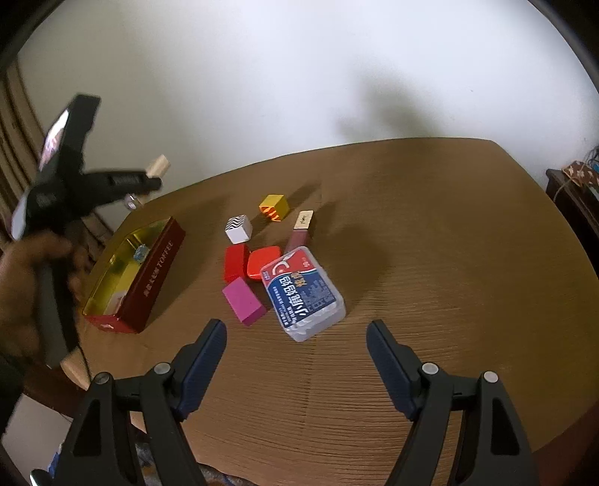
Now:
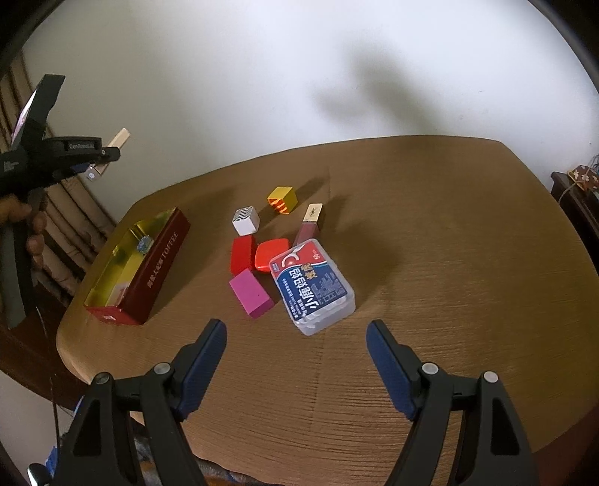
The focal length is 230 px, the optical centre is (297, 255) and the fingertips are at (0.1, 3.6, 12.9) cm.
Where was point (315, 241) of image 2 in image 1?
[305, 248]
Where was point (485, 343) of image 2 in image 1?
[478, 345]
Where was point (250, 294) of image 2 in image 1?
[242, 302]
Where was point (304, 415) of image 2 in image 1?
[296, 420]
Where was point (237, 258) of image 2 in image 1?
[230, 267]
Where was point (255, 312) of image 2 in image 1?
[247, 320]
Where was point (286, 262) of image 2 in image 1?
[277, 270]
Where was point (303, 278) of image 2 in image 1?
[293, 286]
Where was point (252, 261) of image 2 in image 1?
[244, 270]
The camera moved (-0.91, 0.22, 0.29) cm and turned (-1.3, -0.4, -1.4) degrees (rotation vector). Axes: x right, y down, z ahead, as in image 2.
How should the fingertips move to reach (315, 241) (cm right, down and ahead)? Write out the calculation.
Same point in image 1: (305, 248)
Lens distortion: small
Without the rotation = (305, 248) rotated by (1.3, 0.4, 1.4) degrees = (307, 243)
Disparity in x = 307 - 315 = -8 px, too small to triangulate
Depth by eye ≈ 25.2 cm
Right of the camera = (x - centre x) × depth / focal length = (315 - 297) × 25.2 / 230 = 2.0 cm
Down from the camera = (y - centre y) × depth / focal length = (241 - 255) × 25.2 / 230 = -1.5 cm
Offset = (right, down, depth) - fingertips = (2.0, -1.5, 25.2) - (0.1, 3.6, 12.9) = (1.9, -5.1, 12.3) cm
Would closing now pinch that exact spot? no
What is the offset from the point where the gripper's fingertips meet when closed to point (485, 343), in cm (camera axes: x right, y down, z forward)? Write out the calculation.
Same point in image 1: (478, 345)
Lens distortion: too large to triangulate
Depth by eye ≈ 15.2 cm
Right of the camera ≈ 17.9 cm
Down from the camera ≈ 8.4 cm
Offset = (right, down, depth) - fingertips = (17.9, 8.4, 15.2) - (0.1, 3.6, 12.9) = (17.8, 4.8, 2.3) cm
Would closing now pinch that exact spot? no
